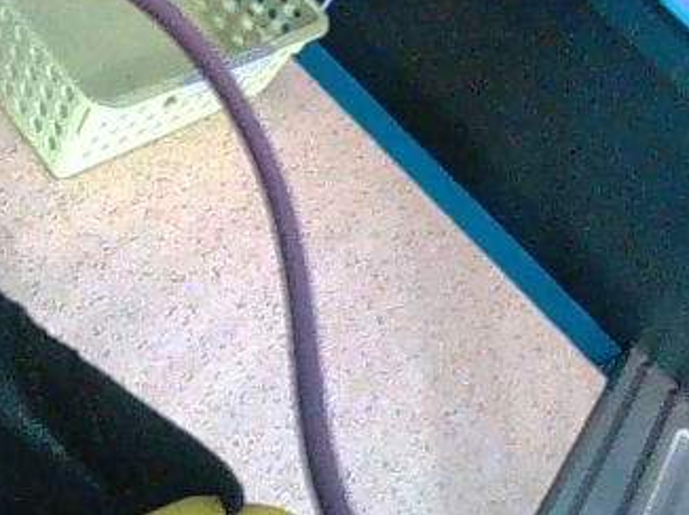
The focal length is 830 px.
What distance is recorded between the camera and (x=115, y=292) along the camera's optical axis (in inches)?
18.27

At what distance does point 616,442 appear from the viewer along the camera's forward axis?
62.4 centimetres

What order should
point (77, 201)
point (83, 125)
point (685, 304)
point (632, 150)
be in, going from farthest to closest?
point (685, 304), point (632, 150), point (77, 201), point (83, 125)

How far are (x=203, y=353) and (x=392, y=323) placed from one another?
0.145 metres

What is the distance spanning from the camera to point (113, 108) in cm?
42.3

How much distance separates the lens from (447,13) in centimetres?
62.2

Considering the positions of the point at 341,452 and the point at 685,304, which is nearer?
the point at 341,452

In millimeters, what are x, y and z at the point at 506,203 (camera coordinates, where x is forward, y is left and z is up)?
(680, -125, 43)

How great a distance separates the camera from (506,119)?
643mm

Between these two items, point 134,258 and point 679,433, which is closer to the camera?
point 134,258

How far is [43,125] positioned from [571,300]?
0.437m

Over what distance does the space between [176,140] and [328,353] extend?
175 millimetres

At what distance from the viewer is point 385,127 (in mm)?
677

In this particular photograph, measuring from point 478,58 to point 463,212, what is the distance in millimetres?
122

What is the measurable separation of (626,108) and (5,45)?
41.2cm

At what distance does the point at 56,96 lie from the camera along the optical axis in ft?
1.420

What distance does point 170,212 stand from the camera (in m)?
0.513

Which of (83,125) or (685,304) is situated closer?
(83,125)

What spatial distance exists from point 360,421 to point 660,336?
0.285 m

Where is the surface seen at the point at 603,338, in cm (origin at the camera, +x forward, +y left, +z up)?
(68.7, -20.1, -6.4)

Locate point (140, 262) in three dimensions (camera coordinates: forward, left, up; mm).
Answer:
(483, 123, -3)

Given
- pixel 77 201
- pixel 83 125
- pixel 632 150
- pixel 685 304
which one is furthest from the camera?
pixel 685 304

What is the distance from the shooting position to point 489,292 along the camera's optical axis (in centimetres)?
63.4
